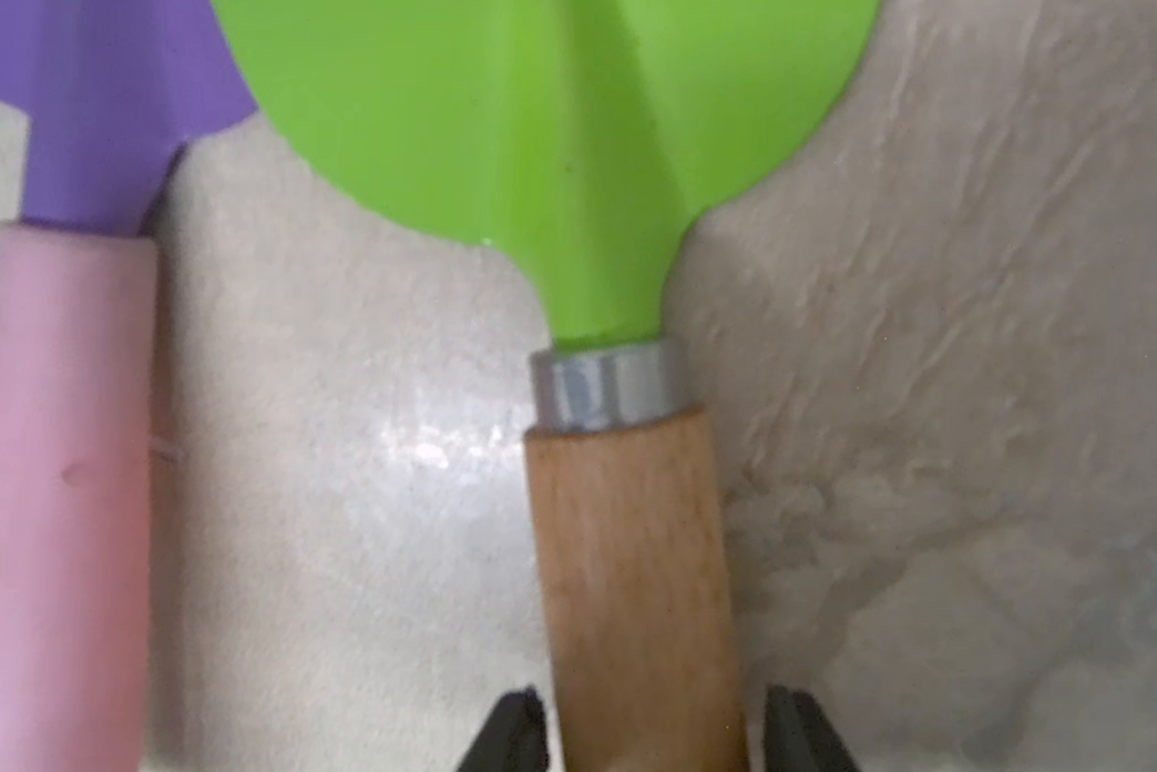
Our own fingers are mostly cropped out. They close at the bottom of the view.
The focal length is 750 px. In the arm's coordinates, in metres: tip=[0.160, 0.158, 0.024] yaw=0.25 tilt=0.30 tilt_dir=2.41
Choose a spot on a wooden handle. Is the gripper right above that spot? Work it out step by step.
Wooden handle: at (638, 613)
Going straight down, the gripper lands at: (654, 743)
Gap right in the picture ≈ 0.000 m
Gap up in the picture ≈ 0.024 m
Picture right, in the arm's axes = (cos(yaw), sin(yaw)) = (cos(0.25), sin(0.25)) = (0.969, 0.247)
Picture up, in the arm's axes = (-sin(yaw), cos(yaw)) = (-0.247, 0.969)
Move = gap right × picture right + gap up × picture up = 0.000 × (0.969, 0.247) + 0.024 × (-0.247, 0.969) = (-0.006, 0.023) m
Target = tip + move = (0.160, 0.158) + (-0.006, 0.023) = (0.154, 0.181) m
Length of the move = √((-0.006)² + 0.023²) = 0.024 m
Lined up (within 0.02 m)? 0.024 ≥ 0.02, so no
